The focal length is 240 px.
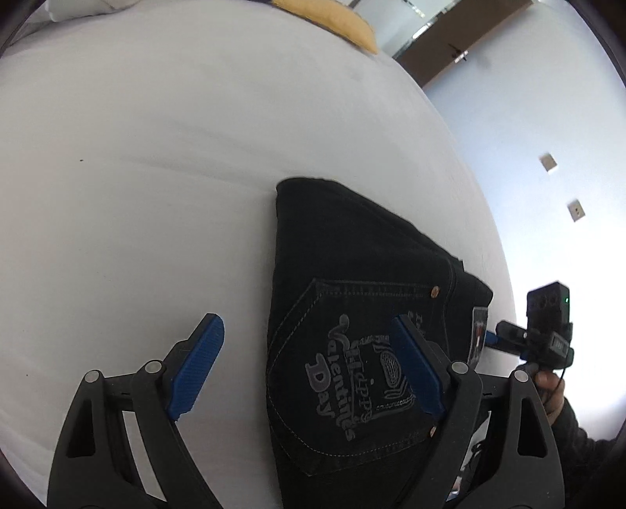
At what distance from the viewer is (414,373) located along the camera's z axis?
0.081 metres

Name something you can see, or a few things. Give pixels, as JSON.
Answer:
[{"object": "white-sheeted bed", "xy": [137, 176]}]

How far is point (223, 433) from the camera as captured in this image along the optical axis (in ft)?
0.334

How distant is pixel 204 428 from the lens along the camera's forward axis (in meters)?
0.098

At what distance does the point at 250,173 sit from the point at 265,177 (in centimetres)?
1.2

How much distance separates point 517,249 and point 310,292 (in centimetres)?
161.0

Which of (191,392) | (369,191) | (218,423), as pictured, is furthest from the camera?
(369,191)

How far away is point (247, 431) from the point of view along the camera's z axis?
109 millimetres

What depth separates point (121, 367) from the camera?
88 millimetres

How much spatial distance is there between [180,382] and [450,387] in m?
0.089

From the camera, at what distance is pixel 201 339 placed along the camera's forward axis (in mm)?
87

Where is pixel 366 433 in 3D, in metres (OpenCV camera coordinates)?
(0.035, 0.110, 0.119)

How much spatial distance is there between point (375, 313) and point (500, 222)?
1696mm

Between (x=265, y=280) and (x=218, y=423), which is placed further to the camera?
(x=265, y=280)

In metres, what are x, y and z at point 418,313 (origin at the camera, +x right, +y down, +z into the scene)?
(0.083, 0.044, 0.170)

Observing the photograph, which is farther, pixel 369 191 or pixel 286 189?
pixel 369 191

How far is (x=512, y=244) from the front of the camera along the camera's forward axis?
1.141m

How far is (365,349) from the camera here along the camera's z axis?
0.139 m
